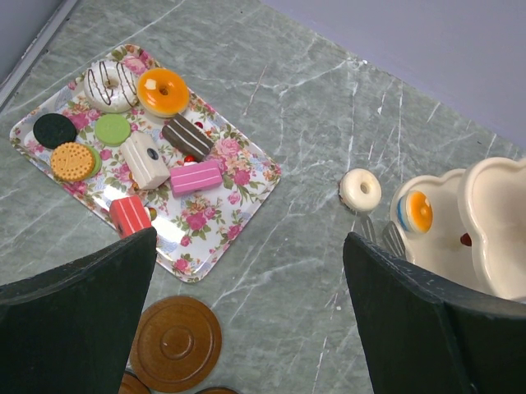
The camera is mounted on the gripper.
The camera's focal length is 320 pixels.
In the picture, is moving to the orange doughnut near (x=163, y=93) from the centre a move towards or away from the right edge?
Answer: away from
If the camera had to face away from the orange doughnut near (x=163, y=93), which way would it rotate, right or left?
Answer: right
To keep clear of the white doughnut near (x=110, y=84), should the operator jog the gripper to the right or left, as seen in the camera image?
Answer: right
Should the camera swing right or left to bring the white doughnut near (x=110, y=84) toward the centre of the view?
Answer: left
